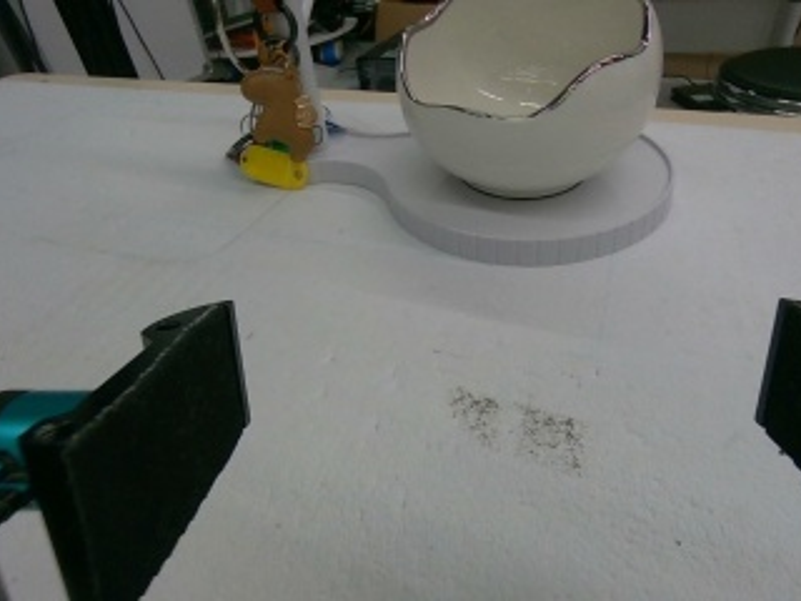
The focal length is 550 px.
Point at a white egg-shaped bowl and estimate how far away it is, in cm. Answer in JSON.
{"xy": [524, 96], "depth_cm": 32.7}
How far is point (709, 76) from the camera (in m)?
2.050
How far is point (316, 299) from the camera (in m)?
0.261
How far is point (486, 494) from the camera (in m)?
0.178
